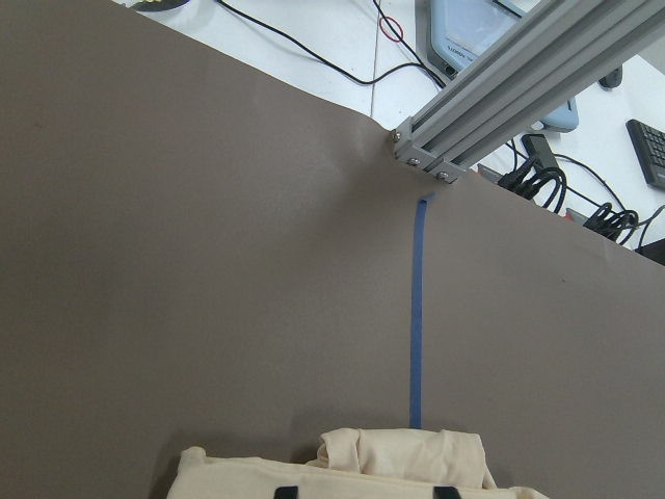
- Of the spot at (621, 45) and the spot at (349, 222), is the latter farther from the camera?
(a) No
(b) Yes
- b
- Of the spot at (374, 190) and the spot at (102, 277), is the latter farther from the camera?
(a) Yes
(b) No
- b
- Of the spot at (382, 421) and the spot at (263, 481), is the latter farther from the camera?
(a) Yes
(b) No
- b
